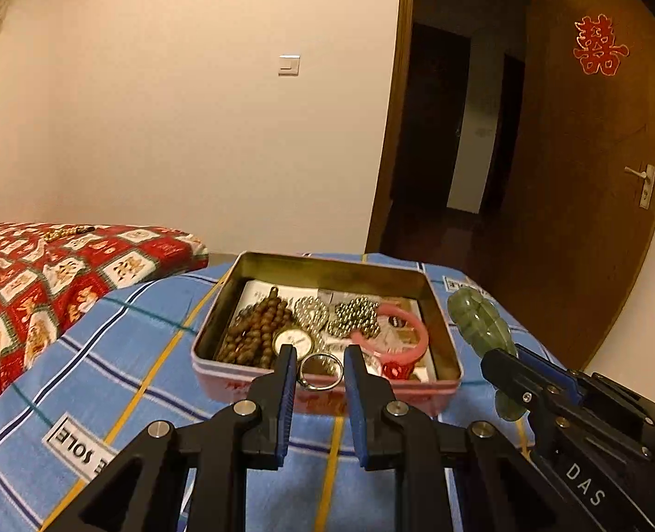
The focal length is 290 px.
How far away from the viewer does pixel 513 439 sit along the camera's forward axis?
0.16m

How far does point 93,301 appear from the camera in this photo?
265mm

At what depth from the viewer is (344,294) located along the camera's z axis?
31.3cm

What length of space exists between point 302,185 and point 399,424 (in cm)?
123.7

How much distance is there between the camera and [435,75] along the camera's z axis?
215.1 centimetres

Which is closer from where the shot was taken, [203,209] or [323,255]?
[323,255]

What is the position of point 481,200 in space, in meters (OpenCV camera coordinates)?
(1.704, -0.743, 2.774)

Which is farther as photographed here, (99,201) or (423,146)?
(423,146)

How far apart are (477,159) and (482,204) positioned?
51.5cm

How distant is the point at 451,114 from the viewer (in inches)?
91.94

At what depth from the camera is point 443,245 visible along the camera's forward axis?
2285 mm

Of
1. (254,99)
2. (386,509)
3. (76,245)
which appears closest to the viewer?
(386,509)

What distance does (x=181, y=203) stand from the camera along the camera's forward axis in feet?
4.12

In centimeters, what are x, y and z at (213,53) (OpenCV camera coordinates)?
(-48.7, -94.7, 92.1)

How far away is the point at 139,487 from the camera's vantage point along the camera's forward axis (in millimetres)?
37

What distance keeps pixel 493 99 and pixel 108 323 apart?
10.830 feet

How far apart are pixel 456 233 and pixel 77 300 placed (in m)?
2.86
